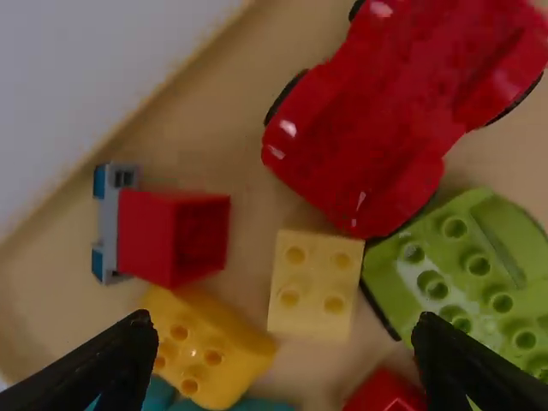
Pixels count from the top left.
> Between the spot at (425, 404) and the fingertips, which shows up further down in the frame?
The spot at (425, 404).
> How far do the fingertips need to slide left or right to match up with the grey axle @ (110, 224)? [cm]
Left: 6.9 centimeters.
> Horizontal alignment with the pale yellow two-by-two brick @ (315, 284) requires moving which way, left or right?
Right.
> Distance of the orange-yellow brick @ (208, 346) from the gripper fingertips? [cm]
Approx. 5.3 centimeters.
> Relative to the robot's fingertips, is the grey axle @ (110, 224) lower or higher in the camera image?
Higher.
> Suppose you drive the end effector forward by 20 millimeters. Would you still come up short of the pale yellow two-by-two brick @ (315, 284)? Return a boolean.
True
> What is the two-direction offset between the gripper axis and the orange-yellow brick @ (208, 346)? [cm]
Left: 3.0 centimeters, down: 3.6 centimeters.
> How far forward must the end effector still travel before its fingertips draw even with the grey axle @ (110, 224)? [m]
Approx. 0.047 meters.
